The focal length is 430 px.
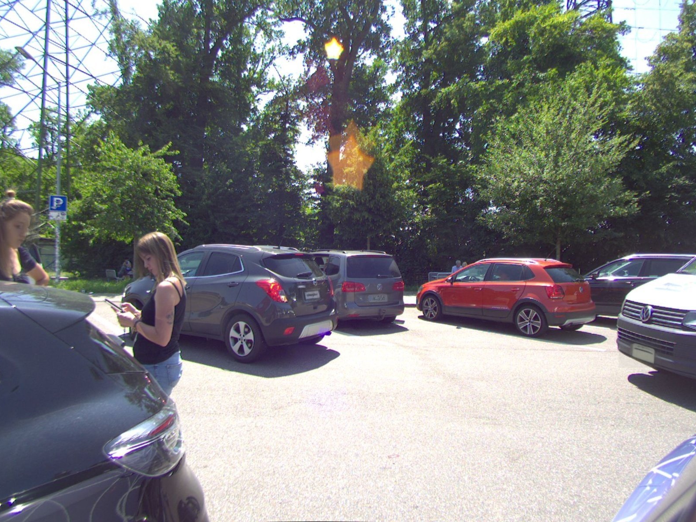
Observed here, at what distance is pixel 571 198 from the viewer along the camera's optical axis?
16326mm

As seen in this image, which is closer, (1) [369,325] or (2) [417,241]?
(1) [369,325]

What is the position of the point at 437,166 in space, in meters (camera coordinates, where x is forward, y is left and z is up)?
(25.41, -5.16, 5.27)

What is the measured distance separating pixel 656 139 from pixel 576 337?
19388 mm

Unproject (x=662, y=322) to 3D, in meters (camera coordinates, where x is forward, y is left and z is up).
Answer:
(5.11, -3.51, -0.66)

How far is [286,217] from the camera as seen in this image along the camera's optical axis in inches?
1176

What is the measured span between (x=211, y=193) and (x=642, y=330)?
84.7 feet

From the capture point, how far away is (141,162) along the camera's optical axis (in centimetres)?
1821

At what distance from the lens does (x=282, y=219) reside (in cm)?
2753

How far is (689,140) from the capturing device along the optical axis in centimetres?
2287

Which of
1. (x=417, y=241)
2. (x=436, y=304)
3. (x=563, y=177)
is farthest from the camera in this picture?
(x=417, y=241)

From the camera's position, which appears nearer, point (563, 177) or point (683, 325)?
point (683, 325)

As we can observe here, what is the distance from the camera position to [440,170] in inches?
1033

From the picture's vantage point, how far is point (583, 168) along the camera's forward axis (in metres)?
16.3

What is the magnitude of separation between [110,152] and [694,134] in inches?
1103

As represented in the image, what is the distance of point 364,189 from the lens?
18.0 metres

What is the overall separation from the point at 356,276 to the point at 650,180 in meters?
19.4

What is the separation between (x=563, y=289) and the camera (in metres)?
8.37

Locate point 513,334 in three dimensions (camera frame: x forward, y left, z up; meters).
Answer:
(8.62, -3.20, -1.36)

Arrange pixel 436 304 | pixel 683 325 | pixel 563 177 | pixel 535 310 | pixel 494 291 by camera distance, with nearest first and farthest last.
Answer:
pixel 683 325
pixel 535 310
pixel 494 291
pixel 436 304
pixel 563 177

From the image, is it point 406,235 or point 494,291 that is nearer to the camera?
point 494,291

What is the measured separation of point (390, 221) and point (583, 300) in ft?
32.4

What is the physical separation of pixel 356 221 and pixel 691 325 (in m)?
14.4
